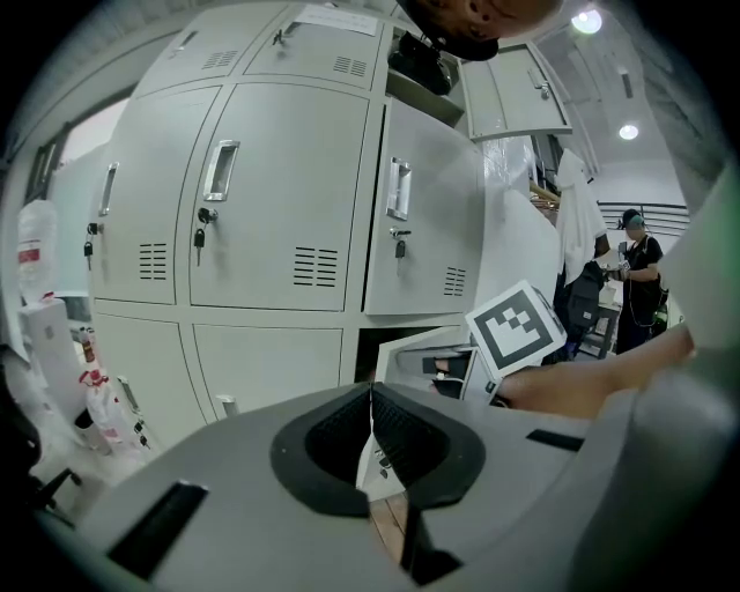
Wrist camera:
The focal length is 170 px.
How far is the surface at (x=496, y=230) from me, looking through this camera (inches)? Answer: Somewhere near 13.5 inches.
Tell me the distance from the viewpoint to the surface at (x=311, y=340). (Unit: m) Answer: The surface at (x=311, y=340) sits about 0.290 meters away.
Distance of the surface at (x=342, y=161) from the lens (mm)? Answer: The surface at (x=342, y=161) sits about 248 millimeters away.
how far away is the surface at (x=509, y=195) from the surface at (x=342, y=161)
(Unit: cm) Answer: That's roughly 36.8 centimeters.
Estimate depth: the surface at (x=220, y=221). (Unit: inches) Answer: Its depth is about 8.2 inches.
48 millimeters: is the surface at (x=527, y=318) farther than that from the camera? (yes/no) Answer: yes
